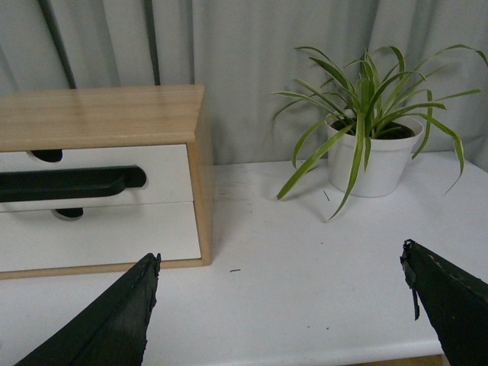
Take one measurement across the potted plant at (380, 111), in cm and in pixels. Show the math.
Real span ≈ 29.8 cm
Opposite edges: (380, 48), (382, 195)
Span in pixels = √((382 - 380)² + (195 - 48)²) = 147 px
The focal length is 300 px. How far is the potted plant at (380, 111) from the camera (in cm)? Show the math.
Distance = focal length × real span / span in pixels = 300 × 29.8 / 147 = 60.8 cm
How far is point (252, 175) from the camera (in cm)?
69.8
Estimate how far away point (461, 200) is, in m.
0.595
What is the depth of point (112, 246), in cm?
42.8
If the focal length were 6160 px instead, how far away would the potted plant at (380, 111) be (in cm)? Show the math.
Distance = focal length × real span / span in pixels = 6160 × 29.8 / 147 = 1248.8 cm
